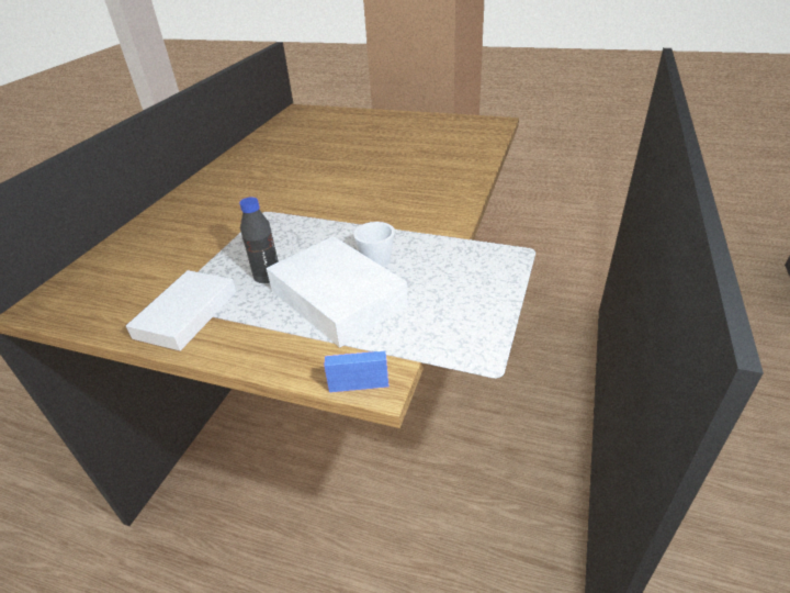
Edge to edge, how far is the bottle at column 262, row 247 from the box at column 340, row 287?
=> about 2.5 centimetres
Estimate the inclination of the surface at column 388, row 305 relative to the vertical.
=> about 0 degrees
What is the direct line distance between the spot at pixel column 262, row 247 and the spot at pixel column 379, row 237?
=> about 21.2 centimetres
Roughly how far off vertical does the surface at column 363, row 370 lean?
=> about 0 degrees
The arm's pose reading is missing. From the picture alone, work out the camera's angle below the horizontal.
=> about 38 degrees
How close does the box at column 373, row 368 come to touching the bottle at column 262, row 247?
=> about 27.7 centimetres
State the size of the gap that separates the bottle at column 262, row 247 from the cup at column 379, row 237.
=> about 14.0 centimetres
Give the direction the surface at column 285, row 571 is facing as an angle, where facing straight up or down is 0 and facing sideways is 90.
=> about 0 degrees
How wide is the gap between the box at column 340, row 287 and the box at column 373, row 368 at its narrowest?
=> about 6.8 centimetres
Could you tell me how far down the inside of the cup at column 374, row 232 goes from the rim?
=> about 6.0 centimetres
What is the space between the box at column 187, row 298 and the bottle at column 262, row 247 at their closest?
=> about 4.0 centimetres
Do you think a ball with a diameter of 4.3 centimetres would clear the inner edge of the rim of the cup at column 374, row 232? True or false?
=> true
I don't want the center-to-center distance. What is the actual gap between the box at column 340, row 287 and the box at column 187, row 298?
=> about 6.5 centimetres
